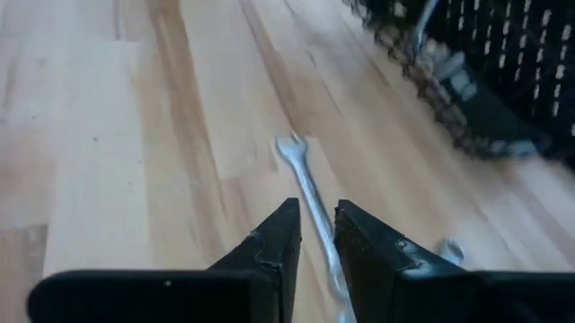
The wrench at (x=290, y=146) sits 12.6cm from the gripper's fingertips.
